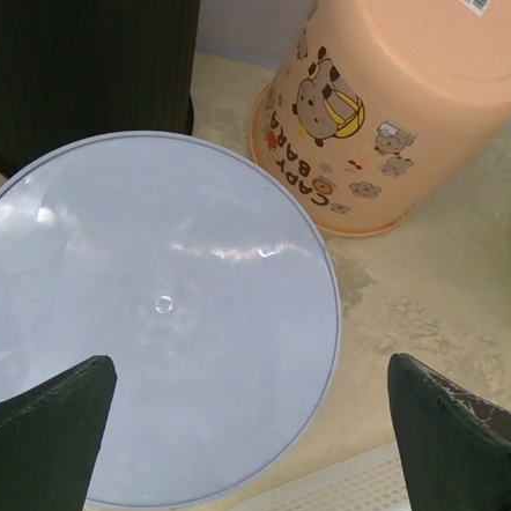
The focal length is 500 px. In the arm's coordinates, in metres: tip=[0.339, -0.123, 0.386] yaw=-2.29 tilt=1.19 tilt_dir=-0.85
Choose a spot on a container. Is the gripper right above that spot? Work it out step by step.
Container: pixel (405, 81)
Going straight down, the gripper lands at: (195, 397)
Offset right in the picture ≈ 0.152 m
Offset up in the picture ≈ 0.246 m
Picture right, in the arm's axes = (cos(yaw), sin(yaw)) = (cos(-2.29), sin(-2.29)) = (-0.659, -0.752)
Picture up, in the arm's axes = (-sin(yaw), cos(yaw)) = (0.752, -0.659)
Move = offset right × picture right + offset up × picture up = 0.152 × (-0.659, -0.752) + 0.246 × (0.752, -0.659) = (0.085, -0.276) m
Goal = tip + move = (0.339, -0.123) + (0.085, -0.276) = (0.424, -0.399) m
Distance to move = √(0.085² + (-0.276)²) = 0.289 m
Lined up (within 0.02 m)? 0.289 ≥ 0.02, so no
